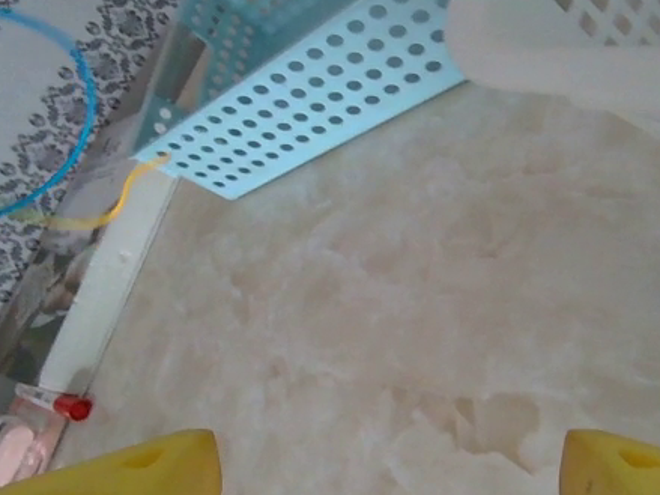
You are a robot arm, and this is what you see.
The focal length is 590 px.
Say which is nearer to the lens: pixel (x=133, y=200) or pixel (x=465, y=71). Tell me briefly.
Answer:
Going with pixel (x=465, y=71).
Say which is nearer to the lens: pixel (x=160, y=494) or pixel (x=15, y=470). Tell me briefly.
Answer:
Going with pixel (x=160, y=494).
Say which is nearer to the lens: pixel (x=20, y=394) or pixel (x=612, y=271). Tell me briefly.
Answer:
Going with pixel (x=612, y=271).
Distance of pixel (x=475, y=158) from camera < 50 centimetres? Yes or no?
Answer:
yes
